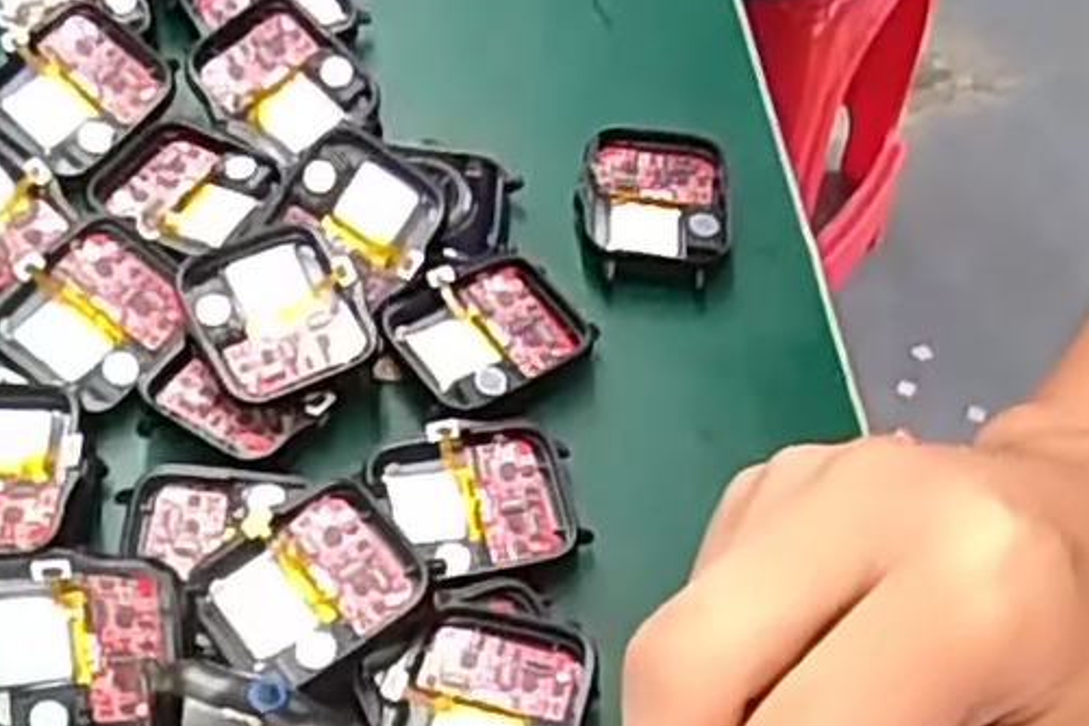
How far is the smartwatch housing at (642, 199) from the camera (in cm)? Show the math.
Edges: (652, 130), (652, 282)
True size ≈ 3.9 cm
Apparent size = 282 − 130 = 152 px
Focal length ≈ 1340 px
Distance = focal length × true size / apparent size = 1340 × 3.9 / 152 = 34.4 cm
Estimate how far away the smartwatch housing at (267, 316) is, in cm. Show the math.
Edges: (197, 346), (358, 282)
True size ≈ 3.9 cm
Apparent size = √((358 − 197)² + (346 − 282)²) = 173 px
Distance = focal length × true size / apparent size = 1340 × 3.9 / 173 = 30.2 cm
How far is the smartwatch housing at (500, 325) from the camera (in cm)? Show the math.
Edges: (416, 383), (547, 279)
True size ≈ 4.0 cm
Apparent size = √((547 − 416)² + (383 − 279)²) = 167 px
Distance = focal length × true size / apparent size = 1340 × 4.0 / 167 = 32.1 cm
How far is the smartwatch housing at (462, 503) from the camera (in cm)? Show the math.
Edges: (371, 492), (572, 492)
True size ≈ 4.4 cm
Apparent size = 572 − 371 = 201 px
Distance = focal length × true size / apparent size = 1340 × 4.4 / 201 = 29.3 cm
